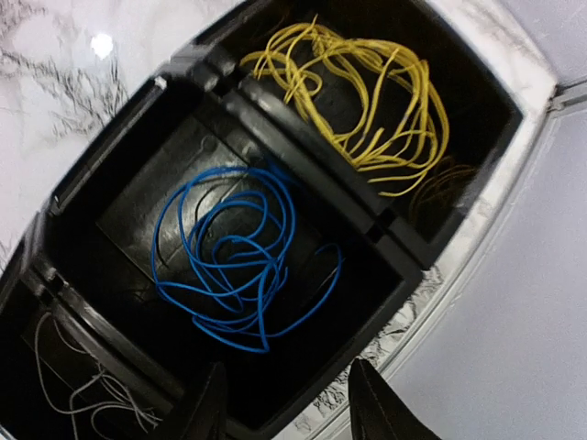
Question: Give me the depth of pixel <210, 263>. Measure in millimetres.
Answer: 197 mm

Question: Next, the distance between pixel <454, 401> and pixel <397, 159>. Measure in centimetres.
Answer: 18.5 cm

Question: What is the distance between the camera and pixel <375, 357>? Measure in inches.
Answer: 8.5 in

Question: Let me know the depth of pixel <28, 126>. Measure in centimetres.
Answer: 17.9 cm

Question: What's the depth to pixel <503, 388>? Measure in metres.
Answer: 0.161 m

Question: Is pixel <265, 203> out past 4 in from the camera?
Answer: Yep

